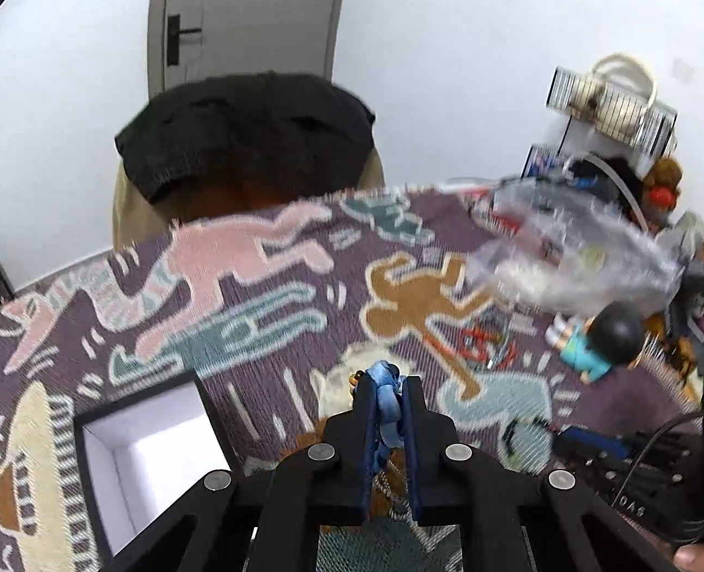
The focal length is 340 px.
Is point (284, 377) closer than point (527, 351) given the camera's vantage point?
Yes

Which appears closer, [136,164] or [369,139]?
[136,164]

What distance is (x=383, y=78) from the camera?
1.181m

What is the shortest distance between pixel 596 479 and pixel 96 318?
1.544ft

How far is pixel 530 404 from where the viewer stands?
0.847 ft

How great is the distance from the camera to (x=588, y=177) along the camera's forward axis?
49.5 centimetres

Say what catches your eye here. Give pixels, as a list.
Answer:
- blue bead bracelet (387, 400)

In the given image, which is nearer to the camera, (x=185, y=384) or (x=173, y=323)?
(x=185, y=384)

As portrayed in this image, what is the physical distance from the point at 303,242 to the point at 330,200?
0.089 meters

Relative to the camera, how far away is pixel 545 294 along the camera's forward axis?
29.8 centimetres

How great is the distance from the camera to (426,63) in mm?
967

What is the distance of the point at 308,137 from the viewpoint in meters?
0.552

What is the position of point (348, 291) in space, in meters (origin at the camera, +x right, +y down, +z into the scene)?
(-0.004, 0.006, 0.351)

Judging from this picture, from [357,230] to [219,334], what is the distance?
221 millimetres

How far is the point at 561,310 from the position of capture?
0.993 feet

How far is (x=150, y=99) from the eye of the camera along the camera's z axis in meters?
1.098

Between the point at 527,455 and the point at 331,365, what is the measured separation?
183 millimetres

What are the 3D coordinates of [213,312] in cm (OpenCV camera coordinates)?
(-13.7, 2.5, 31.4)
